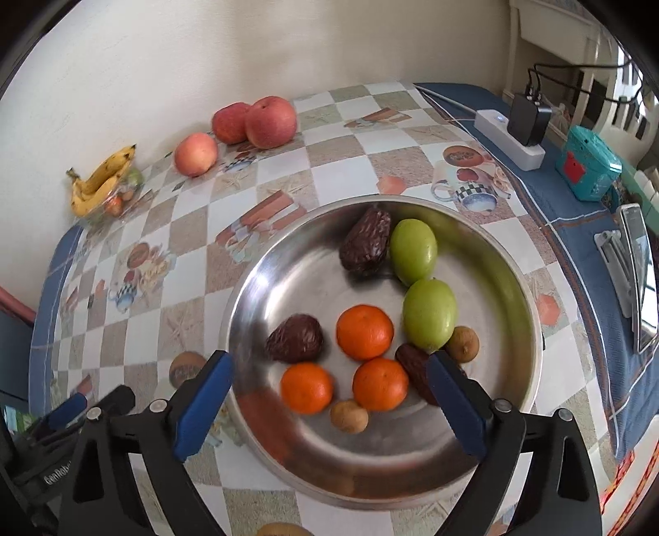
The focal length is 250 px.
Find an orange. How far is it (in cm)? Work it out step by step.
Location: (365, 330)
Endpoints: (336, 332), (393, 332)
Size in pixels = 393 - 336 = 57 px
Physical size: about 3.8 cm
Distance = focal length * physical size / size in pixels = 250 * 3.8 / 57 = 16.7 cm
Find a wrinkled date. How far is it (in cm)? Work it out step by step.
Location: (362, 252)
Endpoints: (349, 231), (386, 252)
Size in pixels = sqrt((386 - 349)^2 + (252 - 231)^2) = 43 px
Physical size: about 3.2 cm
Distance = focal length * physical size / size in pixels = 250 * 3.2 / 43 = 18.6 cm
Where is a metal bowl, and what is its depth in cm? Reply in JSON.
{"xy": [408, 458], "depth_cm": 14.0}
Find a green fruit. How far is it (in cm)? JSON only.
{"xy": [412, 244], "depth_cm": 17.9}
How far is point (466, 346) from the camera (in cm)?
14.9
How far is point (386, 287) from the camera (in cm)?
20.3
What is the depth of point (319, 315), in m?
0.203
